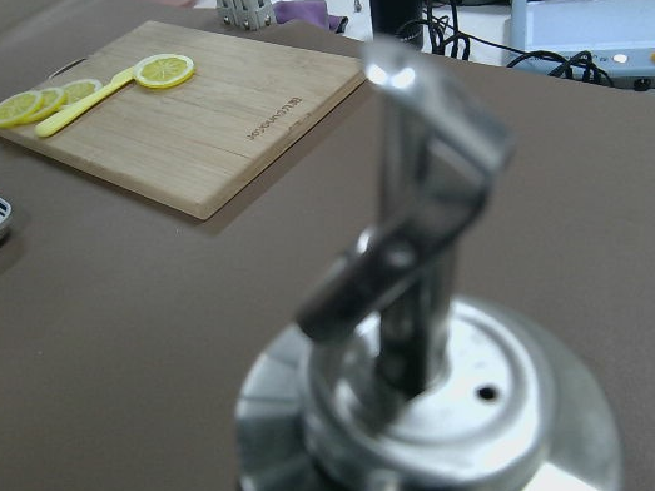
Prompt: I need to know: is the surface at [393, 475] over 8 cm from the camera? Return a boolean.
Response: true

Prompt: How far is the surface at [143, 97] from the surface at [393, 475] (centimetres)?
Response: Looks like 53.7 cm.

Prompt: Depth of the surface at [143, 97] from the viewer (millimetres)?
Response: The camera is 581 mm from the surface at [143, 97].

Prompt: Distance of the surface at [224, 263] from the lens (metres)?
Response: Approximately 0.412 m.

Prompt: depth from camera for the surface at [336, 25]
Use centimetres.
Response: I'd estimate 87.6 cm.

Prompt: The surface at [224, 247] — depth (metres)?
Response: Its depth is about 0.426 m.

